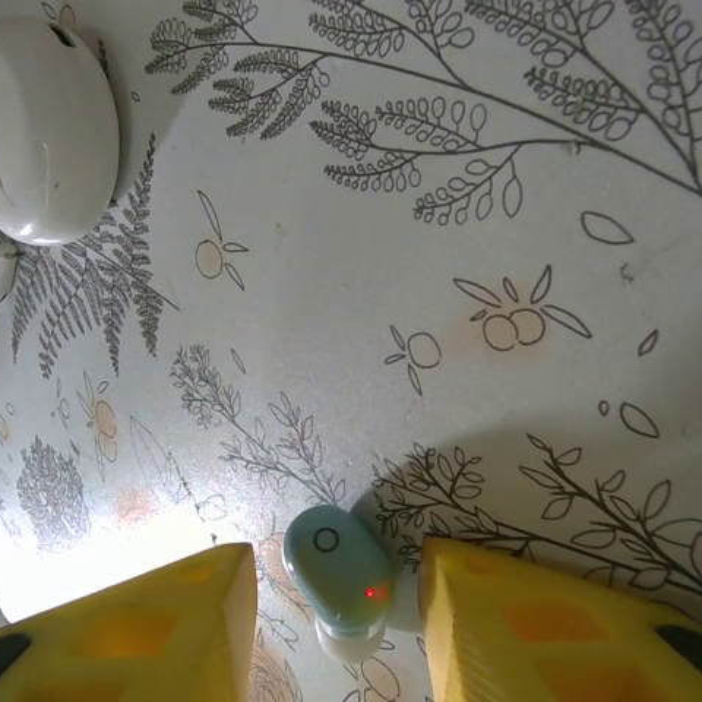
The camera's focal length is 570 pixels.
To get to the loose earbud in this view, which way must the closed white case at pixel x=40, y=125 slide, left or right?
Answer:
right
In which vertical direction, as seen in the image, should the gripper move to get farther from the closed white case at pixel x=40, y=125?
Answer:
down
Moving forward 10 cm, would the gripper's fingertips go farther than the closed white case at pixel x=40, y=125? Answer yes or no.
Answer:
yes
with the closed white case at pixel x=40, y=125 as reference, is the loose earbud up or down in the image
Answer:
down
